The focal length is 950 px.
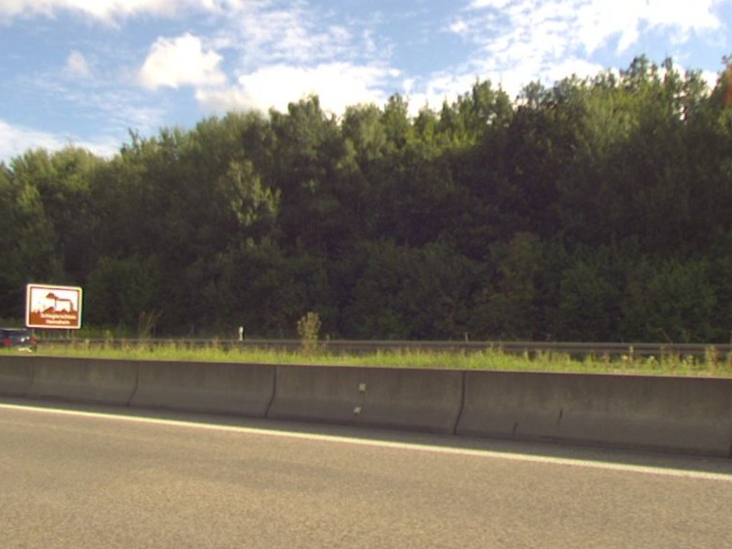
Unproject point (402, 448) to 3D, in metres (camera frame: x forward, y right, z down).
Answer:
(11.00, 0.42, 1.99)

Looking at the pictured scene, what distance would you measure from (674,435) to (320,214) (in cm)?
5554

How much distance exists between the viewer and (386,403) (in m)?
12.9

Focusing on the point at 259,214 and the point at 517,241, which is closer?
the point at 517,241

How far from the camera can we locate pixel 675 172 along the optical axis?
48191mm

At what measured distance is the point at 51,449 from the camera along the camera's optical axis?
11.3 meters

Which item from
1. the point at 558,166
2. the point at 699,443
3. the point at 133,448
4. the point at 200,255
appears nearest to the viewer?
the point at 699,443

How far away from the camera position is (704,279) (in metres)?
45.2

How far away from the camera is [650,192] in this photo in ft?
167

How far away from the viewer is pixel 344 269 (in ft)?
195

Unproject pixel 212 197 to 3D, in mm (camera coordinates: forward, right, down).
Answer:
(69466, -11203, -5475)

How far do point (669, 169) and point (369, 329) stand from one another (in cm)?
1795

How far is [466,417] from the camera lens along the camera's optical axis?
39.4ft

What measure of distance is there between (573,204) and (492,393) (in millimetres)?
43505

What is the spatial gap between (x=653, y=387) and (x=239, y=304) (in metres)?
53.3

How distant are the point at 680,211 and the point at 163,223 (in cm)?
4149

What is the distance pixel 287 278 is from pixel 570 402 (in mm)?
48830

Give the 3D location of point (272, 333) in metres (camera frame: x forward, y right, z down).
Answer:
(60.05, -5.93, 3.65)

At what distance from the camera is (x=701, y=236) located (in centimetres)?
4852

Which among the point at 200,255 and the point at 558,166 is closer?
the point at 558,166

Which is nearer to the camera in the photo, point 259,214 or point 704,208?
point 704,208

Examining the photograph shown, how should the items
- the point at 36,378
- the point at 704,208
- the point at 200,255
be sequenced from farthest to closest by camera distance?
the point at 200,255, the point at 704,208, the point at 36,378

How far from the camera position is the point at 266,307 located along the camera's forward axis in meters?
60.4
